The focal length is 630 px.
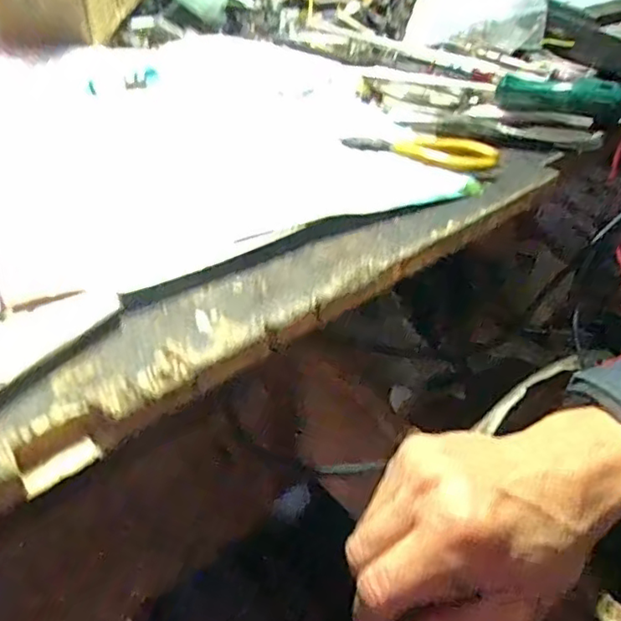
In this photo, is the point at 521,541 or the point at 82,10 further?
the point at 82,10

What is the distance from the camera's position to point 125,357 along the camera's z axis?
0.273 metres

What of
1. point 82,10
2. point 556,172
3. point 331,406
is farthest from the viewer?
point 331,406

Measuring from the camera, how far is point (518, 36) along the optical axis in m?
0.569

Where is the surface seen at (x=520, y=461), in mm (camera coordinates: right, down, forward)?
(100, 71, 296)

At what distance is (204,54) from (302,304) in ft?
1.128

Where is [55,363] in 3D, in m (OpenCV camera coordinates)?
(-0.109, 0.023, 0.268)

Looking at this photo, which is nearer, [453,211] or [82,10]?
[453,211]

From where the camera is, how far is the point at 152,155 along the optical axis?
19.97 inches

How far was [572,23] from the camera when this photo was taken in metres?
0.559

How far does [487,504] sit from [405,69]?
40.0 centimetres

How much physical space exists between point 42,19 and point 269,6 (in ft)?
0.703

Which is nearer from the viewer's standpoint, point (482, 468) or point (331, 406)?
point (482, 468)

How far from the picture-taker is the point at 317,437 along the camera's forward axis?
636mm

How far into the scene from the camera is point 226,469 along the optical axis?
649 mm

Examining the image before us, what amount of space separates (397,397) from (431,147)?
27.0cm

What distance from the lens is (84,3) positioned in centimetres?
52.2

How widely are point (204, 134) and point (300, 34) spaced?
17.0 cm

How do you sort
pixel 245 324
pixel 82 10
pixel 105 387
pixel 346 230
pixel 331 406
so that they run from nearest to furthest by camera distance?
1. pixel 105 387
2. pixel 245 324
3. pixel 346 230
4. pixel 82 10
5. pixel 331 406

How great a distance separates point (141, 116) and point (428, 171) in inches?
9.51

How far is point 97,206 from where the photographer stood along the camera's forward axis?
1.598 feet

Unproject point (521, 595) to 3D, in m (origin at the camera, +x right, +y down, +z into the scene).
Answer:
(0.091, 0.122, 0.269)

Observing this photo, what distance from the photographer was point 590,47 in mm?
552
